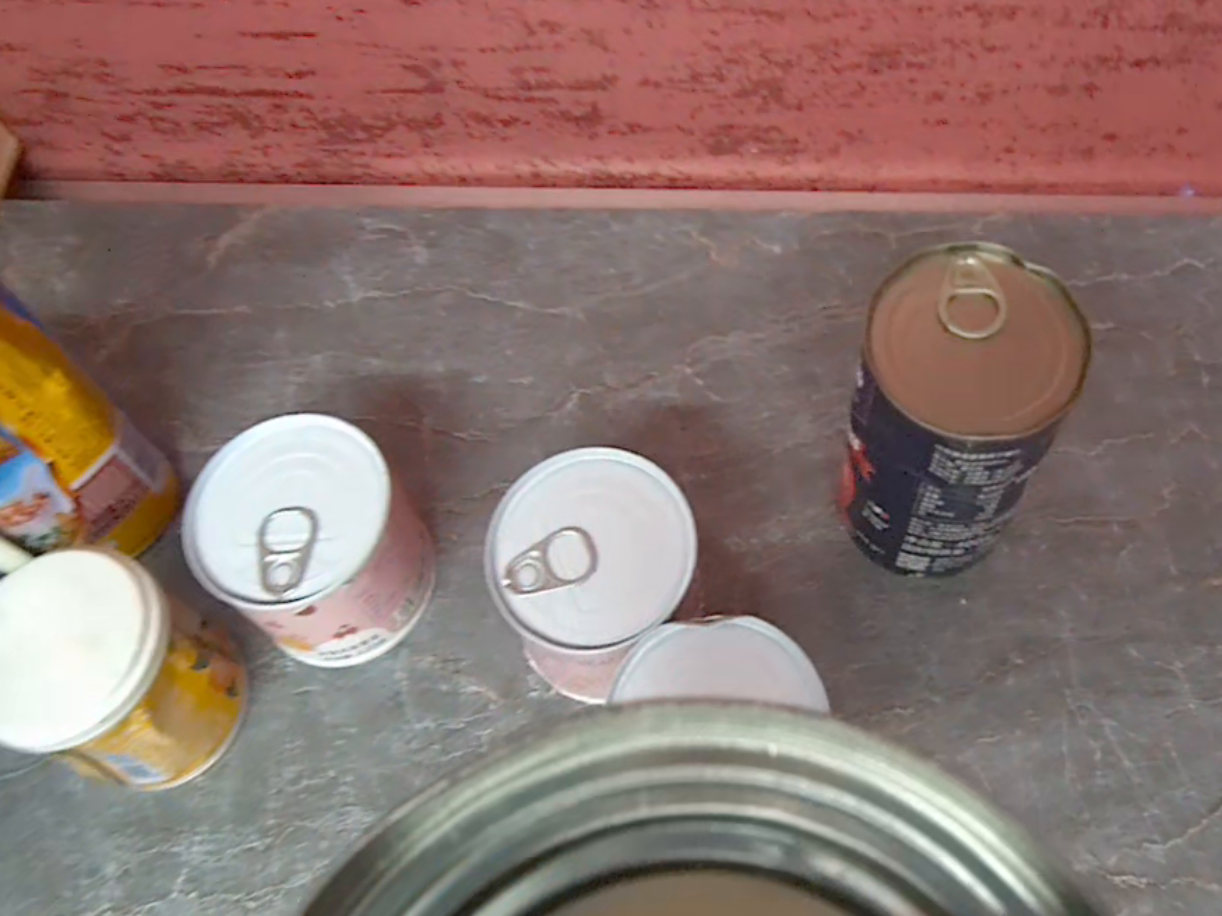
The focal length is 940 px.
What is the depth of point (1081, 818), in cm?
35.3
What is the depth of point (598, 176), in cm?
50.9
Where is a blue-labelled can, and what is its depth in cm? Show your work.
Location: (976, 348)
Opposite edges: (938, 575), (993, 246)
Size in pixels = sqrt((993 - 938)**2 + (575 - 246)**2) = 334 px
Real size ~ 11.9 cm
Distance from the camera = focal length * real size / size in pixels = 940 * 11.9 / 334 = 33.5 cm
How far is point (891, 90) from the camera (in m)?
0.456
